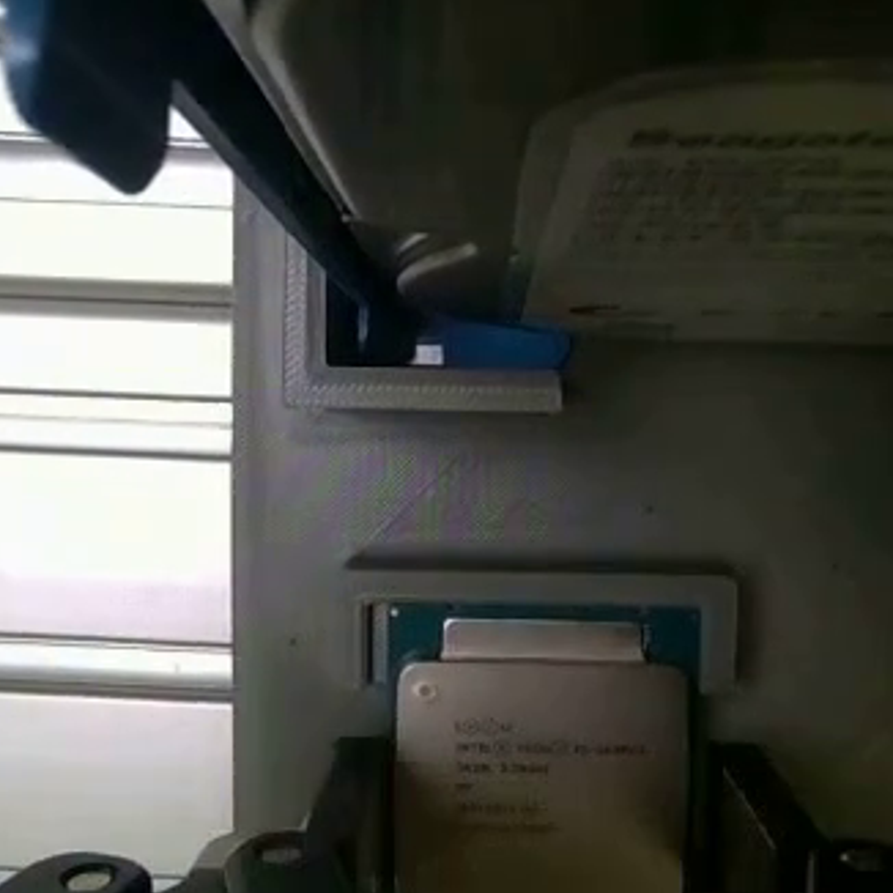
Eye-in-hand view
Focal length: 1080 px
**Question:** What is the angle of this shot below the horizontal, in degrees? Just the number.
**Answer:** 85

